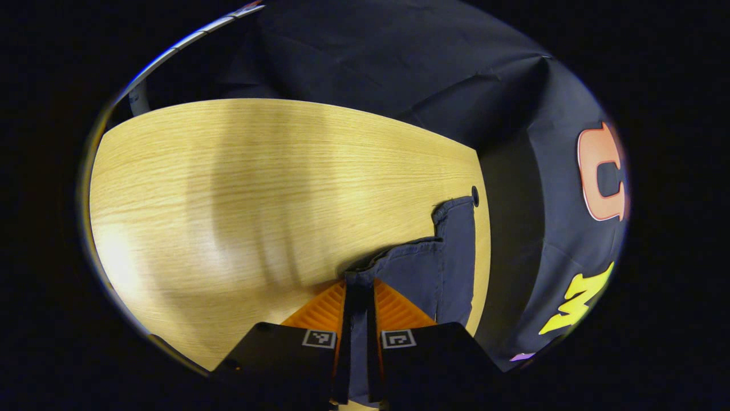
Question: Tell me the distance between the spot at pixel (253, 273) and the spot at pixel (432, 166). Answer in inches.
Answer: approximately 11.4 in

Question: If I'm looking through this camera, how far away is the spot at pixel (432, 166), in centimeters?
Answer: approximately 27.8 cm

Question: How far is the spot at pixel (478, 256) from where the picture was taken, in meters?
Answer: approximately 0.397 m

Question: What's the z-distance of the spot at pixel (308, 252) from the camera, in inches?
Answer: approximately 5.7 in

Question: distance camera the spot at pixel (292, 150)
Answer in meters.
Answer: approximately 0.144 m

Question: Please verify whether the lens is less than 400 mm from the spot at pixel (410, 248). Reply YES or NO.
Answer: YES

